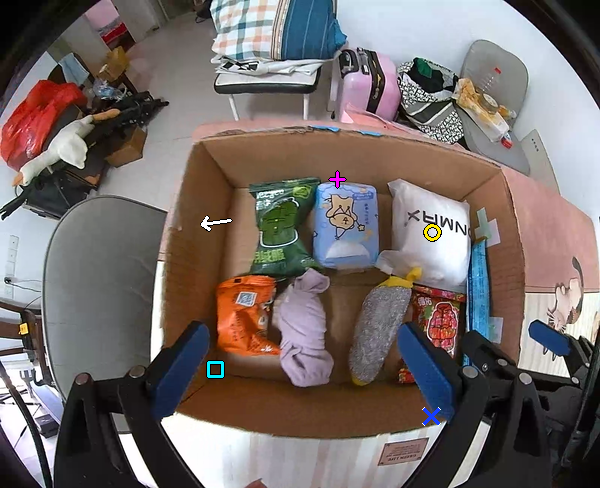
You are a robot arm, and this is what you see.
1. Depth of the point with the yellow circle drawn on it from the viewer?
8.3 inches
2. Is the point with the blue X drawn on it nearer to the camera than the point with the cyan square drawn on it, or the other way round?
The point with the blue X drawn on it
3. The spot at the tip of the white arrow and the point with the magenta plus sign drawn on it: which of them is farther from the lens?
The point with the magenta plus sign drawn on it
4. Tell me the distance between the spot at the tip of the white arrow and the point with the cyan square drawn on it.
6.7 inches
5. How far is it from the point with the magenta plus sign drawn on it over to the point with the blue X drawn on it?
10.5 inches
